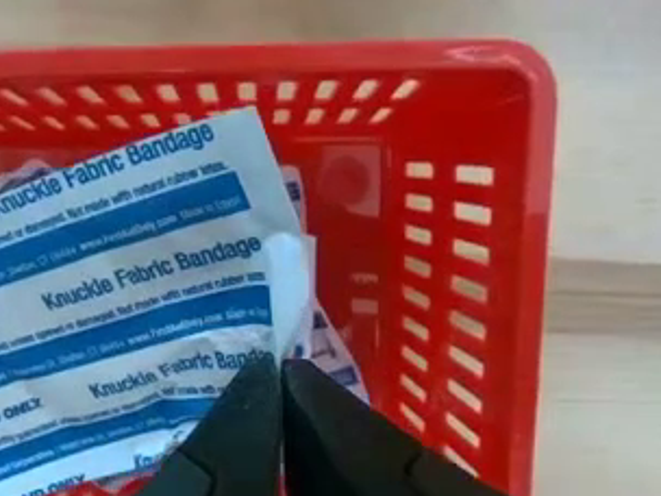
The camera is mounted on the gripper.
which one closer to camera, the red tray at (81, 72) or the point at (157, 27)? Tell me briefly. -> The red tray at (81, 72), by the look of it.
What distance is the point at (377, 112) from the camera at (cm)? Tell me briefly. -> I'd say 15.2 cm.
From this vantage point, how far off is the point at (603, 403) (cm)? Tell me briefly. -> I'd say 18.8 cm.
